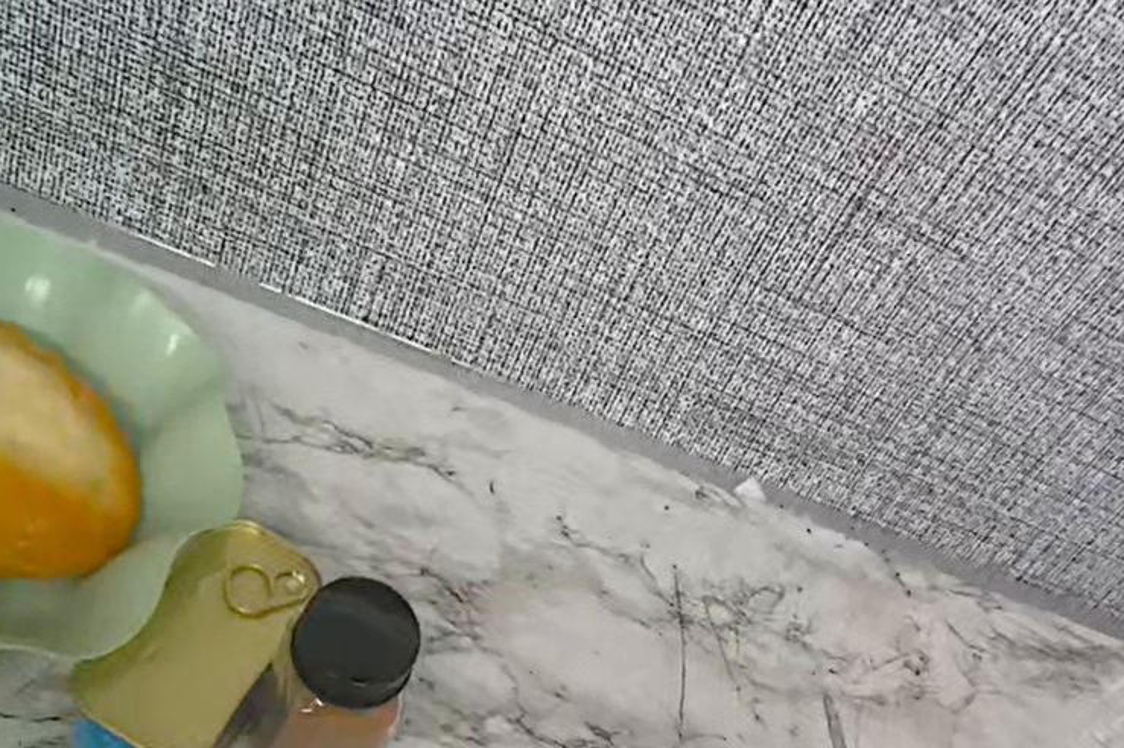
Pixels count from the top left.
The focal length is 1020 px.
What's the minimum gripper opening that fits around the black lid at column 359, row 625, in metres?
About 0.041 metres
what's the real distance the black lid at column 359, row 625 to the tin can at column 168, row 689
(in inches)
About 3.1 inches
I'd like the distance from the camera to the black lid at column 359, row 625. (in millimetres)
About 353 millimetres
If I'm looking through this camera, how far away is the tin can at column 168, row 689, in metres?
About 0.369 metres
